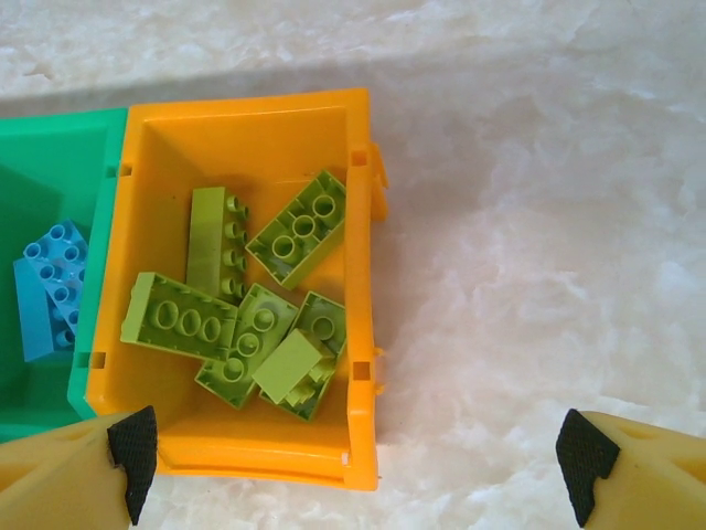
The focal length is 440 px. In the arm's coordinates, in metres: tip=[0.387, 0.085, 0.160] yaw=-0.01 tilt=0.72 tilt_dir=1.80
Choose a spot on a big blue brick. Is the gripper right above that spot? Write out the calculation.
Big blue brick: pixel (47, 337)
Spot straight below the gripper: (411, 399)
Error right in the picture: about -0.201 m
Error up in the picture: about 0.034 m
Picture right, in the arm's axes = (cos(yaw), sin(yaw)) = (cos(-0.01), sin(-0.01)) = (1.000, -0.010)
Picture up, in the arm's axes = (-sin(yaw), cos(yaw)) = (0.010, 1.000)
Move = error right * picture right + error up * picture up = -0.201 * (1.000, -0.010) + 0.034 * (0.010, 1.000) = (-0.201, 0.036) m
Target = tip + move = (0.387, 0.085) + (-0.201, 0.036) = (0.186, 0.121) m
Length of the move = sqrt((-0.201)^2 + 0.036^2) = 0.204 m
Lined up (within 0.02 m)? 0.204 >= 0.02, so no
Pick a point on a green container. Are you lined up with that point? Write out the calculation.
Green container: pixel (60, 160)
Spot straight below the gripper: (411, 399)
Error right in the picture: about -0.198 m
Error up in the picture: about 0.137 m
Picture right, in the arm's axes = (cos(yaw), sin(yaw)) = (cos(-0.01), sin(-0.01)) = (1.000, -0.010)
Picture up, in the arm's axes = (-sin(yaw), cos(yaw)) = (0.010, 1.000)
Move = error right * picture right + error up * picture up = -0.198 * (1.000, -0.010) + 0.137 * (0.010, 1.000) = (-0.197, 0.139) m
Target = tip + move = (0.387, 0.085) + (-0.197, 0.139) = (0.190, 0.224) m
Length of the move = sqrt((-0.197)^2 + 0.139^2) = 0.241 m
Lined up (within 0.02 m)? 0.241 >= 0.02, so no
